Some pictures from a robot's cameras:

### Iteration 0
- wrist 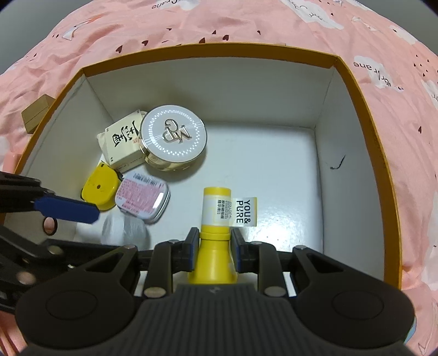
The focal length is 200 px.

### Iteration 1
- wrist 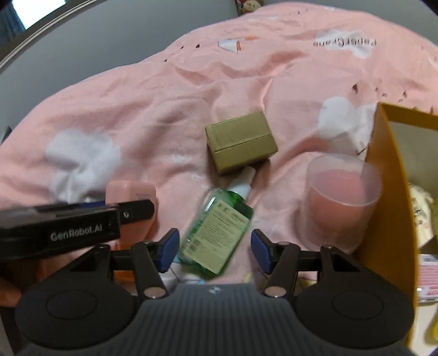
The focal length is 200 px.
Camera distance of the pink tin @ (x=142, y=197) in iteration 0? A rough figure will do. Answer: 20 centimeters
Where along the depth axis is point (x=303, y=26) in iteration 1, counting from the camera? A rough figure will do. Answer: 39 centimeters
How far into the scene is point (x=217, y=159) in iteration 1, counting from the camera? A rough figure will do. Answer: 18 centimeters
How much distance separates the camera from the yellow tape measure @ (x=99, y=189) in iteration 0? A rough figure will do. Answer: 21 centimeters
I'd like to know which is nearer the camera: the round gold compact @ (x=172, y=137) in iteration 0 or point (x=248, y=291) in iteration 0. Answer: point (x=248, y=291) in iteration 0
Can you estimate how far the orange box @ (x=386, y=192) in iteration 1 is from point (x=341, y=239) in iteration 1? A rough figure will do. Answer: 5 centimeters
